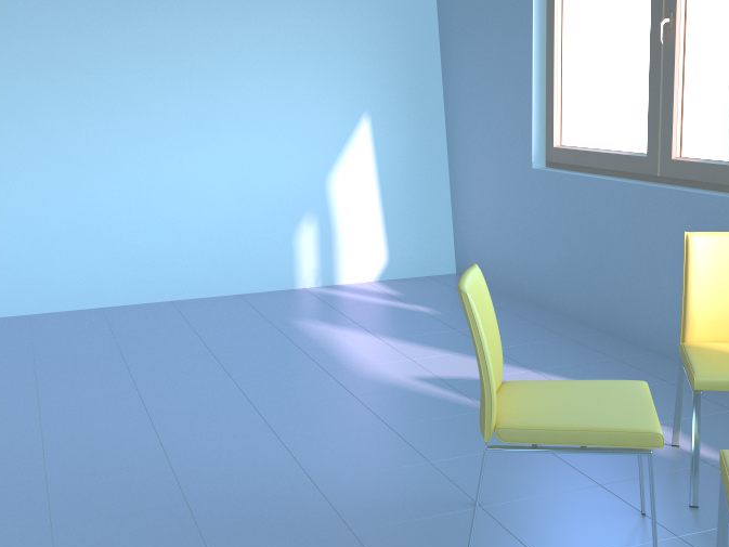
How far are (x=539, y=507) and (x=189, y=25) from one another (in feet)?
11.8

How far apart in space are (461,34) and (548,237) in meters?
1.41

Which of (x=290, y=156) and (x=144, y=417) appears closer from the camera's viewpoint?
(x=144, y=417)

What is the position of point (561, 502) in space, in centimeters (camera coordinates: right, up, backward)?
(56, -65, -276)

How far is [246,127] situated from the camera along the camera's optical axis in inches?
214

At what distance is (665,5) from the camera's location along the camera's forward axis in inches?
155

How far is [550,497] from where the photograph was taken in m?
2.79

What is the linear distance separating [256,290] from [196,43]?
144 centimetres

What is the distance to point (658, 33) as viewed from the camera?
4.00 metres

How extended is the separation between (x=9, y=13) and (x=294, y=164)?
1732mm

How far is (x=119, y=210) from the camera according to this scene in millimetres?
5255

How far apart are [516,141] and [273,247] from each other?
1.51 metres

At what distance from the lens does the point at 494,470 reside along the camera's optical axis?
299 centimetres

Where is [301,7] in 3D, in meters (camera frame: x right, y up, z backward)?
(-0.36, 1.53, -5.52)

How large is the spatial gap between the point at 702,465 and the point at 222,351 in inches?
86.4

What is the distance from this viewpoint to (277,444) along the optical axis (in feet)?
10.6

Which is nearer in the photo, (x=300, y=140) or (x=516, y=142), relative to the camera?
(x=516, y=142)

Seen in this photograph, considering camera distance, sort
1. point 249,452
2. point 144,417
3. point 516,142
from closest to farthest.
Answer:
point 249,452 < point 144,417 < point 516,142

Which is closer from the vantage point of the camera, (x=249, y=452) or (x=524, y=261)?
(x=249, y=452)

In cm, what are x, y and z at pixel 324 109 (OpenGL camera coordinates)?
(-23, 95, -559)

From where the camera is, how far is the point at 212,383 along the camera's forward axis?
3.91 meters

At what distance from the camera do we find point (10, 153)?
5027 mm

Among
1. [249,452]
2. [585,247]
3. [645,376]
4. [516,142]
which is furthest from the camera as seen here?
[516,142]
